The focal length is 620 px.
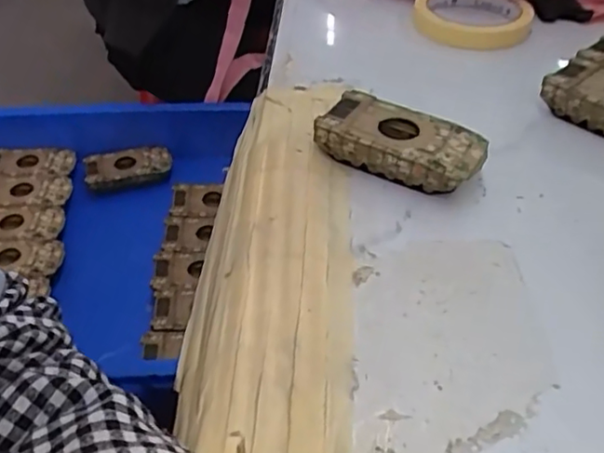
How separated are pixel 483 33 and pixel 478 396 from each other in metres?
0.325

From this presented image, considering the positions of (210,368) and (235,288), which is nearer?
(210,368)

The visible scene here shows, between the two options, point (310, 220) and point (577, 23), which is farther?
point (577, 23)

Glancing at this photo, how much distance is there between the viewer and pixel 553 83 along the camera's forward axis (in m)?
0.413

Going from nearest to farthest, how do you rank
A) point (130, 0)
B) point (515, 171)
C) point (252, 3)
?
point (515, 171) → point (252, 3) → point (130, 0)

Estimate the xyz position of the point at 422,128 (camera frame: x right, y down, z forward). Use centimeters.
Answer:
(7.2, -5.8, 36.9)

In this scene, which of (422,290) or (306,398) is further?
(422,290)

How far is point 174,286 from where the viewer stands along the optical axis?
59.1cm

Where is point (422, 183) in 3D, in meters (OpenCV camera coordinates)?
(0.069, -0.025, 0.356)

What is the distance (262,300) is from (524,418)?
124 mm

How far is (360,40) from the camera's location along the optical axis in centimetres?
61.4

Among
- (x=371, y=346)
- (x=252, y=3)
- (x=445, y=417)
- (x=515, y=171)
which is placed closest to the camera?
(x=445, y=417)

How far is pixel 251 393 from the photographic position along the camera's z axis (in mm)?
255

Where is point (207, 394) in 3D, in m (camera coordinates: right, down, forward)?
(-0.040, 0.071, 0.261)

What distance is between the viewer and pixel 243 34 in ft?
2.753

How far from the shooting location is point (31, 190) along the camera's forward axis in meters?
0.697

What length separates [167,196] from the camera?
2.258 ft

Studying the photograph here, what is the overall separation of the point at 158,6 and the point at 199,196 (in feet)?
1.187

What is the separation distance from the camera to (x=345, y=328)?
28.6cm

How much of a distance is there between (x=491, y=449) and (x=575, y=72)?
285 millimetres

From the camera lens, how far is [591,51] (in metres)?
0.443

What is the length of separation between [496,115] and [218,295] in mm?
424

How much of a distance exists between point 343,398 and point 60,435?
11.2cm
